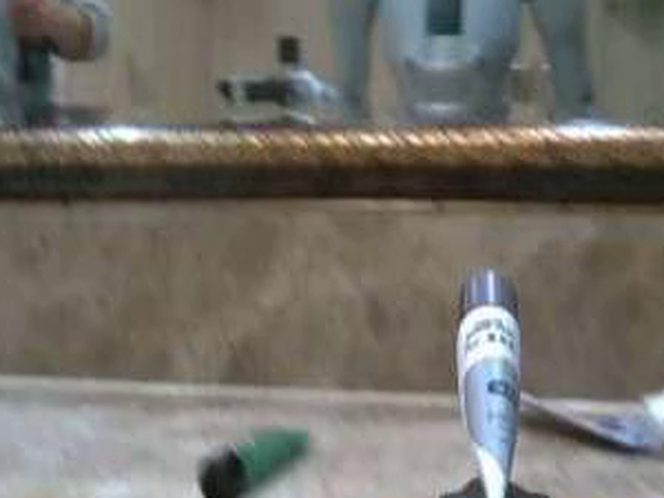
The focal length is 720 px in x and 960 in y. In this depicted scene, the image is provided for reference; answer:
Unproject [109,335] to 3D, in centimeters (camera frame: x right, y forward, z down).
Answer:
(-19.9, 70.3, 6.0)

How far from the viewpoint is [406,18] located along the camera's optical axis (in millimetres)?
1326

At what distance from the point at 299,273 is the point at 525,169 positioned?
20.9 centimetres

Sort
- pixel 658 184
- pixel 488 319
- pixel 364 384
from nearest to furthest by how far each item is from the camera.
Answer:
pixel 488 319
pixel 658 184
pixel 364 384

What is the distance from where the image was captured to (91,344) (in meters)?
0.71

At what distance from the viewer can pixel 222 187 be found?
661 mm

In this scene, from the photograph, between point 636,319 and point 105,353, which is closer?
point 636,319

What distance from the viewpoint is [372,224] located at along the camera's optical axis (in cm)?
62.9

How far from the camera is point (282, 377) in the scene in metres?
0.66

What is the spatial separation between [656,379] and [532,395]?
105 mm

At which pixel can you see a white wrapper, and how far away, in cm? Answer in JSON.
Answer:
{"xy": [488, 401], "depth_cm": 22.7}

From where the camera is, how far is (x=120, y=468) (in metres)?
0.53

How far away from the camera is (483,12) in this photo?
1.29 m

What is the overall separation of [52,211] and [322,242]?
0.830ft

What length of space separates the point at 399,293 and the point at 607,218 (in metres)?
0.18

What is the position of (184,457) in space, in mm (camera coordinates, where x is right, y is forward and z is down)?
(-103, 542, 113)

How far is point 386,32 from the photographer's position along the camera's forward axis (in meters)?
1.35

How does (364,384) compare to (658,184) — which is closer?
(658,184)
